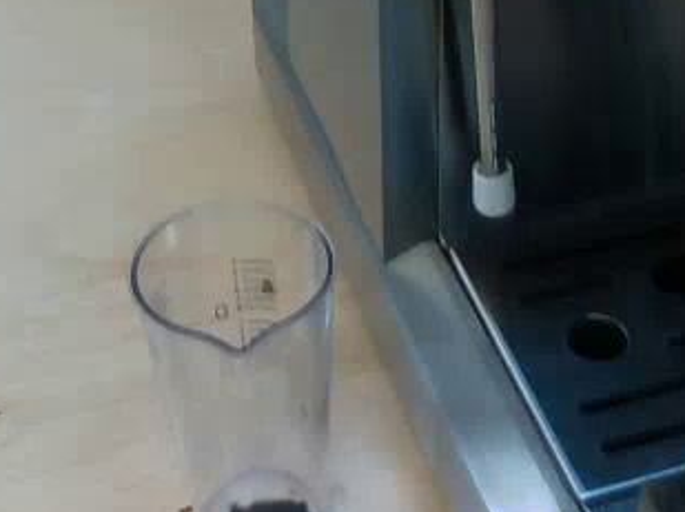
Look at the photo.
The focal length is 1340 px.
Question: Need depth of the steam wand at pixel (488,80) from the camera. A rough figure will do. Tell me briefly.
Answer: 38 cm.

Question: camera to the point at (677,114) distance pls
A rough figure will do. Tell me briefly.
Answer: About 44 cm from the camera.

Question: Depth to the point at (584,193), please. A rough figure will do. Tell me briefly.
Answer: Maybe 45 cm.

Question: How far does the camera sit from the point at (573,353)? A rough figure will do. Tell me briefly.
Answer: Approximately 40 cm.

